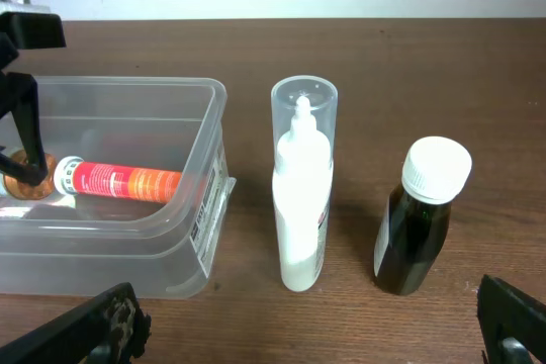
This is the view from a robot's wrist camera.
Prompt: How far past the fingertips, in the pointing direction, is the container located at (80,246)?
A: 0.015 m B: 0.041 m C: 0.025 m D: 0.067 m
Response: D

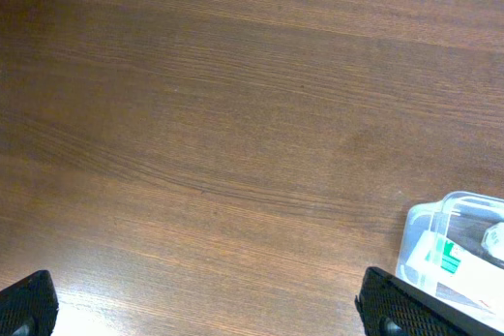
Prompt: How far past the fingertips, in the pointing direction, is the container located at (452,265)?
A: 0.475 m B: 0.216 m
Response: B

